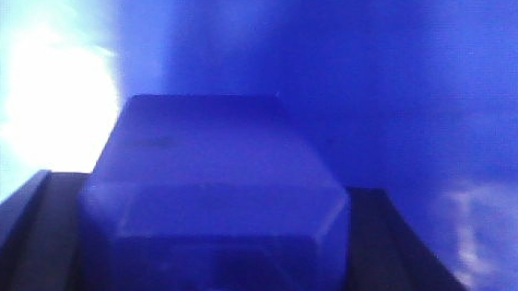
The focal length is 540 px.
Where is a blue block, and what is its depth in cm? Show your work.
Location: (215, 219)
Opposite edges: (83, 242), (346, 242)
Apparent size = 346 - 83 = 263 px
Real size ≈ 4.1 cm
Distance from the camera = focal length · real size / apparent size = 540 · 4.1 / 263 = 8.4 cm
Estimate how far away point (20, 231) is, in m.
0.093
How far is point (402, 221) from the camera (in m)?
0.100
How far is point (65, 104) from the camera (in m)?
0.191
